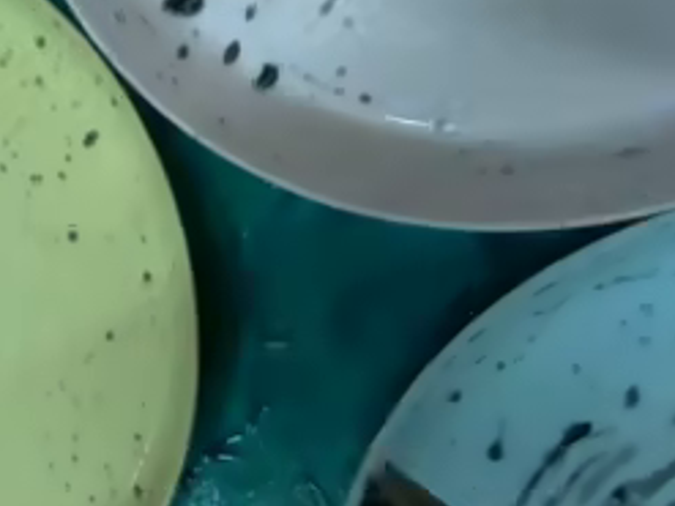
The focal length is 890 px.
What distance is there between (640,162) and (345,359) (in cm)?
6.9

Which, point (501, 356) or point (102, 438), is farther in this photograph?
point (102, 438)

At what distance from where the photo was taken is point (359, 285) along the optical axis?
0.19m

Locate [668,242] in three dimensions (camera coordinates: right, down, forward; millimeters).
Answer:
(55, -2, 171)

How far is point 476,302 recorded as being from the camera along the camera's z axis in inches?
7.44

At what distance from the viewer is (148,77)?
173 mm

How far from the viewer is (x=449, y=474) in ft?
0.61

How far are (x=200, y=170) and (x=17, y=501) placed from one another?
0.10 meters

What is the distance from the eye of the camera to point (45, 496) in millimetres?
211

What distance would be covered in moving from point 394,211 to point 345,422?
0.178 feet

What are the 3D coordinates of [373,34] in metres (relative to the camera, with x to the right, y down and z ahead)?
(0.006, -0.043, 0.181)

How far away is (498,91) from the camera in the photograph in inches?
6.99

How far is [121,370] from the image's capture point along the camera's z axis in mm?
203

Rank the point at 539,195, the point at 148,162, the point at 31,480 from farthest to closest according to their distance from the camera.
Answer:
1. the point at 31,480
2. the point at 148,162
3. the point at 539,195

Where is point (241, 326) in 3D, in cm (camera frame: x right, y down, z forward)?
(-2.2, 1.6, 19.9)

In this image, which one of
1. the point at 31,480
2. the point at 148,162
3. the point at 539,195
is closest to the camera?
the point at 539,195

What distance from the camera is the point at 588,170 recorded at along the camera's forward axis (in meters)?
0.17

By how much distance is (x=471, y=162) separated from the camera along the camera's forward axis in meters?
0.18

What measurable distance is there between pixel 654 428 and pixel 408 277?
0.05 m

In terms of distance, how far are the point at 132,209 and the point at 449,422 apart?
0.260ft

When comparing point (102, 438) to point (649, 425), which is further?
point (102, 438)

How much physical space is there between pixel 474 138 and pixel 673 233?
0.04 m

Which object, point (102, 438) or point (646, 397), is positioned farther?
point (102, 438)
